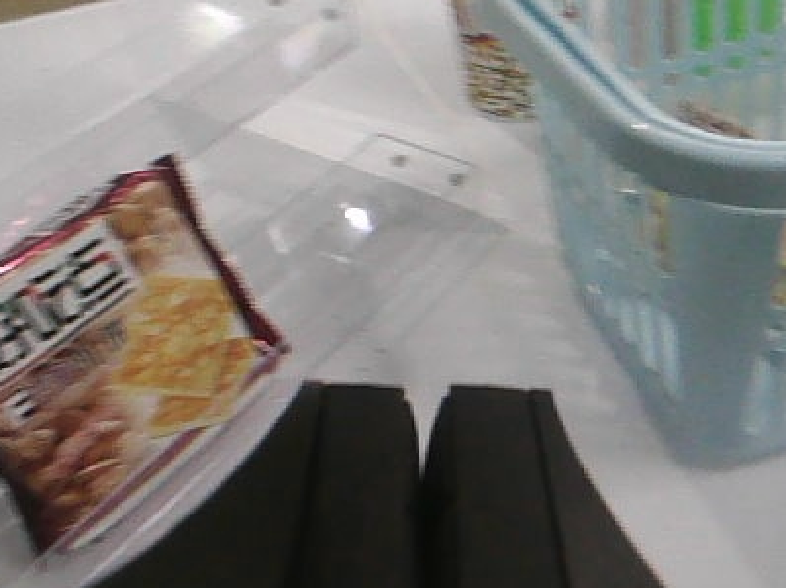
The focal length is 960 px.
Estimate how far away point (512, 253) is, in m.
0.558
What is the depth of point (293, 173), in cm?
64.9
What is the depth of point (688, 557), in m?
0.395
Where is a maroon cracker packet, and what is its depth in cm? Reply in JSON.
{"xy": [87, 357], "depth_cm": 40.2}
